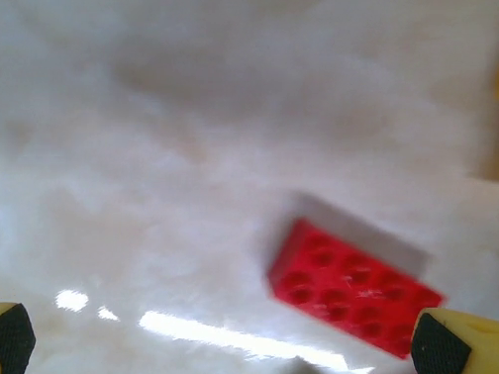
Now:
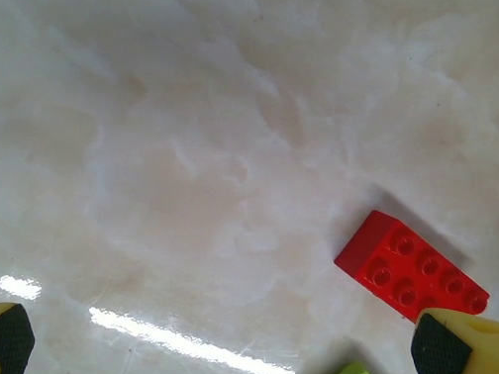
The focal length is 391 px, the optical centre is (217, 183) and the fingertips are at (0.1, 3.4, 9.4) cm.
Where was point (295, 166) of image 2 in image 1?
[200, 184]
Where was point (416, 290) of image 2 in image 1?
[347, 303]
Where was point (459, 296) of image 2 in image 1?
[403, 303]
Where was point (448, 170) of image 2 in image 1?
[380, 160]
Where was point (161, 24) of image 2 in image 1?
[30, 65]
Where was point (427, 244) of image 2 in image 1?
[357, 250]
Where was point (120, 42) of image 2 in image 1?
out of view
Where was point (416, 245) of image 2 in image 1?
[337, 255]
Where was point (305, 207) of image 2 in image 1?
[219, 224]
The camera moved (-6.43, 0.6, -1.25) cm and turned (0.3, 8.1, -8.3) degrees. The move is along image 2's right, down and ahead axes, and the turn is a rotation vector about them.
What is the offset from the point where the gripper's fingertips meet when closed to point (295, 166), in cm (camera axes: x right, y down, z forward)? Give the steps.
Match in image 1: (200, 184)
Lens distortion: small
Without the rotation = (200, 184) rotated by (-0.3, -8.1, 8.3) degrees = (144, 180)
Disparity in x = 144 - 295 = -151 px
Pixels from centre = 144 - 217 = -73 px
Depth = (focal length * move right - pixels from centre * move ahead) / disparity = (391 * (-6.43) - (-73) * (-1.25)) / (-151) = (-2514.13 - 91.25) / (-151) = -2605.38 / (-151) = 17.3 cm
Right of the camera = (x - centre x) * depth / focal length = (295 - 217) * 17.3 / 391 = 3.5 cm
Down from the camera = (y - centre y) * depth / focal length = (166 - 183) * 17.3 / 391 = -0.8 cm
Offset = (right, down, depth) - fingertips = (3.5, -0.8, 17.3) - (0.1, 3.4, 9.4) = (3.4, -4.2, 7.9) cm
Between the fingers? no
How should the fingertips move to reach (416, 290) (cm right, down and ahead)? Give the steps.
Match in image 1: (347, 303)
Lens distortion: small
Without the rotation = (347, 303) rotated by (-0.3, -8.1, 8.3) degrees = (270, 314)
Disparity in x = 270 - 416 = -146 px
Pixels from centre = 270 - 217 = 53 px
Depth = (focal length * move right - pixels from centre * move ahead) / disparity = (391 * (-6.43) - 53 * (-1.25)) / (-146) = (-2514.13 - (-66.25)) / (-146) = -2447.88 / (-146) = 16.8 cm
Right of the camera = (x - centre x) * depth / focal length = (416 - 217) * 16.8 / 391 = 8.6 cm
Down from the camera = (y - centre y) * depth / focal length = (290 - 183) * 16.8 / 391 = 4.6 cm
Offset = (right, down, depth) - fingertips = (8.6, 4.6, 16.8) - (0.1, 3.4, 9.4) = (8.5, 1.2, 7.4) cm
Between the fingers? no
